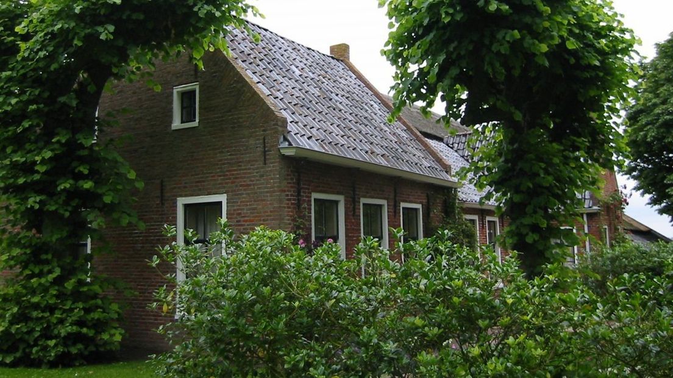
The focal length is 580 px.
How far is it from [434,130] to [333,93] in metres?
9.94

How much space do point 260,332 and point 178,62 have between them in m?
8.67

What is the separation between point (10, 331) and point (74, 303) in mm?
1041

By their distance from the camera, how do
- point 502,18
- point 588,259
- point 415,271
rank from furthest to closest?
point 588,259 > point 502,18 > point 415,271

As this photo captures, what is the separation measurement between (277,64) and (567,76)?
6894 mm

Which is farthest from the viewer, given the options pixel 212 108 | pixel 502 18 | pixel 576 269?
pixel 212 108

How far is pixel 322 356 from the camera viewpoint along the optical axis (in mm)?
4000

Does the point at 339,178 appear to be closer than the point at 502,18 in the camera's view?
No

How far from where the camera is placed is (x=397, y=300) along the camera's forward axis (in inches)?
161

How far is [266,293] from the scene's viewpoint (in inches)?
168

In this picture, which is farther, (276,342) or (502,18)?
(502,18)

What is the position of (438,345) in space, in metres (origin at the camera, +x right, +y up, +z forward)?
(0.67, -1.03, 3.80)

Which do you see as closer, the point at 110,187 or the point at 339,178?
the point at 110,187

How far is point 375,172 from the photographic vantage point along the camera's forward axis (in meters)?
12.4

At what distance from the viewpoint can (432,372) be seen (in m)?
3.39

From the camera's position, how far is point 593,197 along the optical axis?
22.1 meters

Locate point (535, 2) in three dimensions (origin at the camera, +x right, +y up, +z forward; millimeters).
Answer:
(2345, 2194, 6805)

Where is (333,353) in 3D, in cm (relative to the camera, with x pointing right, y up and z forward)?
(-2, -118, 412)

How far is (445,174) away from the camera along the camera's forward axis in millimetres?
14680

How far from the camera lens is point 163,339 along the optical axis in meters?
10.9

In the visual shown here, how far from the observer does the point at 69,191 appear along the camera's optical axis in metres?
9.66

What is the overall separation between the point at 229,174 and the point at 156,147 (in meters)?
2.02

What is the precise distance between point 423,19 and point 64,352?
756 cm
